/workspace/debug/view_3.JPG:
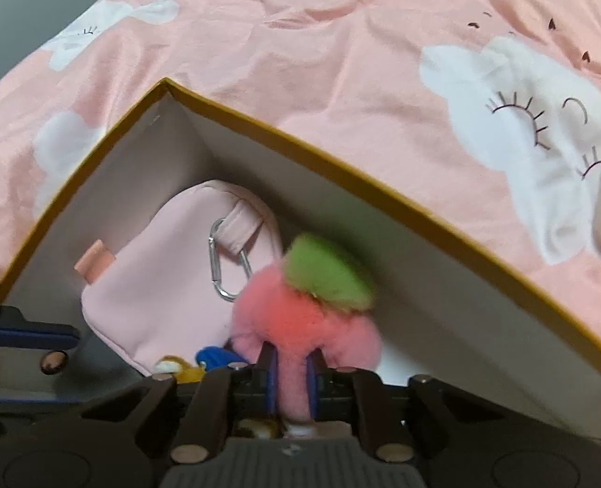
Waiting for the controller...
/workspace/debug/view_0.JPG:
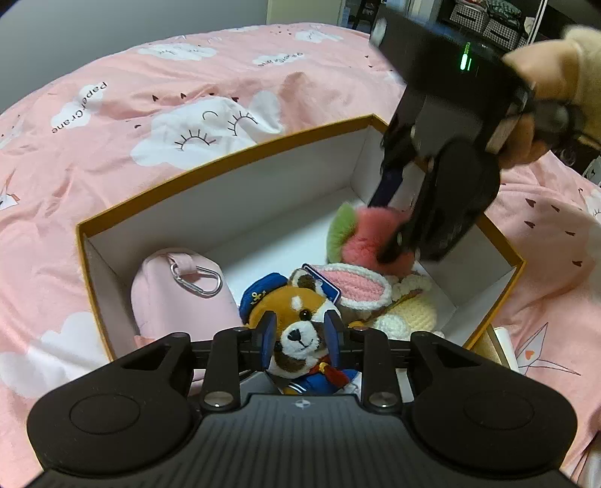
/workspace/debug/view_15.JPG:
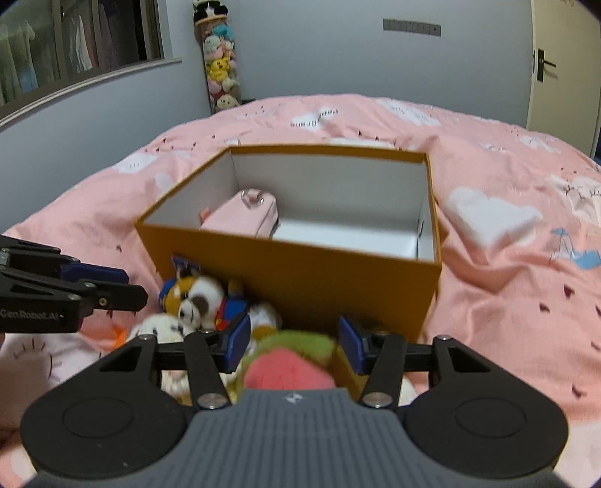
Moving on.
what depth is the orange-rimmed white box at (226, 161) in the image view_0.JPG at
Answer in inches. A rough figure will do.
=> approximately 8 inches
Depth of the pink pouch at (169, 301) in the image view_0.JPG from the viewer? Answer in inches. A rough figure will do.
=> approximately 8 inches
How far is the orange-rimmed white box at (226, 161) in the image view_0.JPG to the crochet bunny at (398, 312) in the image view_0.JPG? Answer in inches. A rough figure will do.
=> approximately 7 inches
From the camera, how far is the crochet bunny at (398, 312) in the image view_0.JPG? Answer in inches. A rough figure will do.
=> approximately 8 inches
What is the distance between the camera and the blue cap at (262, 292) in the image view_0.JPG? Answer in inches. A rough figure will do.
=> approximately 8 inches
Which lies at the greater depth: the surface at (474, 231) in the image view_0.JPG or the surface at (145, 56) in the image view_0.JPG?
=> the surface at (145, 56) in the image view_0.JPG
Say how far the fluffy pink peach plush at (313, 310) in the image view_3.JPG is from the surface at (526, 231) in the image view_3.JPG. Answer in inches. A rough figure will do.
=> approximately 6 inches
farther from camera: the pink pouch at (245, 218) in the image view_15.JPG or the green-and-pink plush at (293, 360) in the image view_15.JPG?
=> the pink pouch
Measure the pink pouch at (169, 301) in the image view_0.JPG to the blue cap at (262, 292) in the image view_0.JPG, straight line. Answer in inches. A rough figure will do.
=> approximately 3 inches
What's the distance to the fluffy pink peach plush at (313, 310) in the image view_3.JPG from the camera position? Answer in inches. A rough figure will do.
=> approximately 6 inches
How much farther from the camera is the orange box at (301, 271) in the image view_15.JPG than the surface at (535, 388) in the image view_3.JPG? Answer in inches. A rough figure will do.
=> 3 inches
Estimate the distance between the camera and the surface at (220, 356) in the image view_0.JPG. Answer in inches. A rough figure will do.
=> approximately 3 inches
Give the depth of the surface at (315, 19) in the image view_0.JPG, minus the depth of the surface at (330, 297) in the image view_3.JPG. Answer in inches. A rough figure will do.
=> 64 inches
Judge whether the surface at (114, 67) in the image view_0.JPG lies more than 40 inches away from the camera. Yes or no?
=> no
